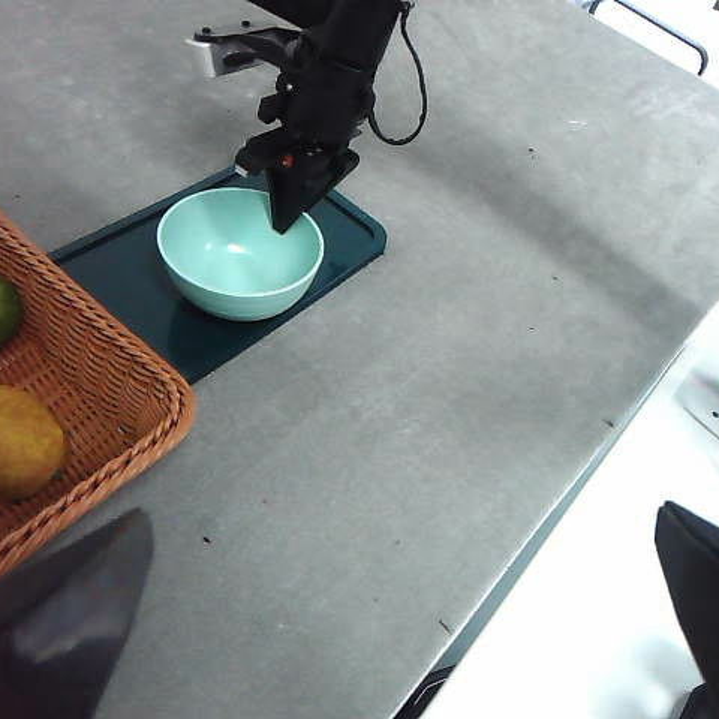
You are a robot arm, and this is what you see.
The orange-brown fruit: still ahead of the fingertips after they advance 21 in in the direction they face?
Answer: No
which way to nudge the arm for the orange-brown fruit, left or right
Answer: left
